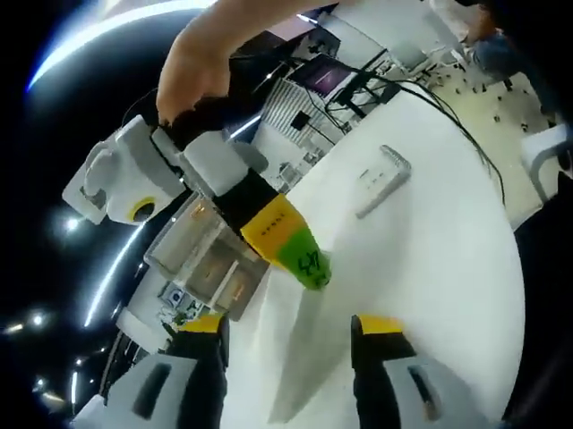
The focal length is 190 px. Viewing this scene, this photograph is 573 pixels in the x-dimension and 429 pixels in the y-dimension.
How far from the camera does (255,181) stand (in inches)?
3.61

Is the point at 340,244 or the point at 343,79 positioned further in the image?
the point at 343,79

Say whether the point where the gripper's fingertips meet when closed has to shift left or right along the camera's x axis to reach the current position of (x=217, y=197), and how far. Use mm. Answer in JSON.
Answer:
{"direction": "left", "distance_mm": 34}

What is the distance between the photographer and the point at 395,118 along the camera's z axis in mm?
305

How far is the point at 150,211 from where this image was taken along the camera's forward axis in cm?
12.6

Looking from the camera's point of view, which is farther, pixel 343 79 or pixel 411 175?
pixel 343 79

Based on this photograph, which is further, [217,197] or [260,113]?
[260,113]

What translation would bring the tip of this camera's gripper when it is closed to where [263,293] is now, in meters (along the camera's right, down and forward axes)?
(-0.047, 0.076, 0.212)

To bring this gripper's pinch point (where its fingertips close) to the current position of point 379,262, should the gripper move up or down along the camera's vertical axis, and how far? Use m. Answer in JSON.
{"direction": "up", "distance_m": 0.021}

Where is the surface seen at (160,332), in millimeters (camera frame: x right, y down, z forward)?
(-3515, 2873, 3622)

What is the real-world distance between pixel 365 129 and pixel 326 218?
1.156 feet

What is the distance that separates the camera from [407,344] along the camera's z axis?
64 mm

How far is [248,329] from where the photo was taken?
29.1cm

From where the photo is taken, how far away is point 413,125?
0.714 ft

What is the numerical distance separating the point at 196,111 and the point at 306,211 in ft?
1.242

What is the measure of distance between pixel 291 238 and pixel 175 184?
4.39 inches

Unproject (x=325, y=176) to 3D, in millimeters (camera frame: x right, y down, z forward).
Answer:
(102, -144, 527)

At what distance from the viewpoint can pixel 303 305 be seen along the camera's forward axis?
0.204 meters

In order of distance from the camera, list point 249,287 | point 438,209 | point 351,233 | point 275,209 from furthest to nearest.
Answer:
point 249,287, point 351,233, point 438,209, point 275,209

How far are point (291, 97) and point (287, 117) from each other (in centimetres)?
62.6

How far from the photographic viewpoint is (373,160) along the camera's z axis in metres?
0.248

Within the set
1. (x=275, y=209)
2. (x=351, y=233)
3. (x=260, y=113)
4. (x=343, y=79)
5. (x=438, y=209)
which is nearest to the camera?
(x=275, y=209)

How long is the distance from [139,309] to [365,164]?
591.0 cm

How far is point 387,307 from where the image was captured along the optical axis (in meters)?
0.106

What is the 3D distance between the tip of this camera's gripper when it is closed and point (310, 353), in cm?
6.4

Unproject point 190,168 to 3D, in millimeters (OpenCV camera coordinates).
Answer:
(-52, -30, 86)

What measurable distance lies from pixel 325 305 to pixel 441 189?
14.9 centimetres
